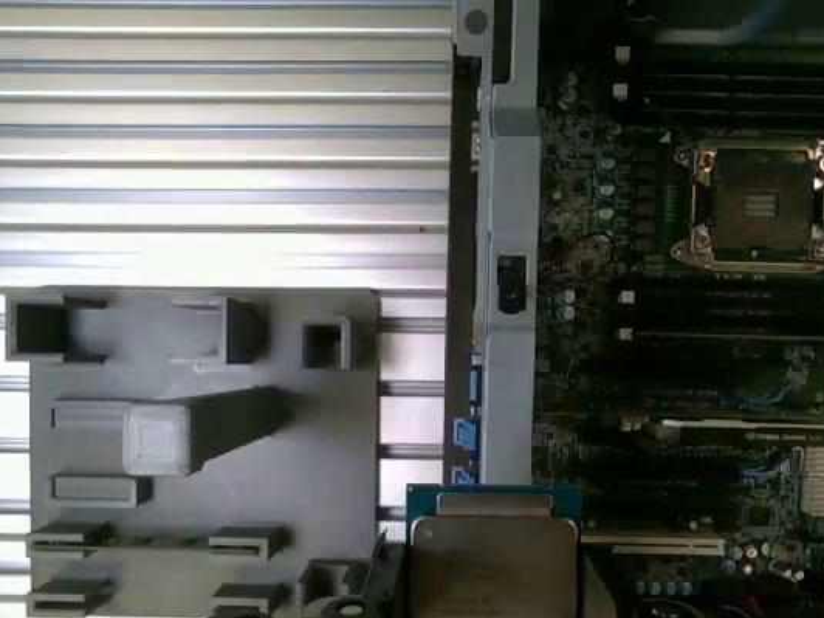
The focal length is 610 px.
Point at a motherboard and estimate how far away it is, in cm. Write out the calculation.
Location: (739, 394)
Edge pixels: (736, 50), (736, 575)
Apparent size = 575 - 50 = 525 px
Actual size: about 30.6 cm
Depth = focal length * actual size / apparent size = 610 * 30.6 / 525 = 35.6 cm
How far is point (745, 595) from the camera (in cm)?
35.2
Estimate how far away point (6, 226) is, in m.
0.384
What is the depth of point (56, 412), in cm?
37.1
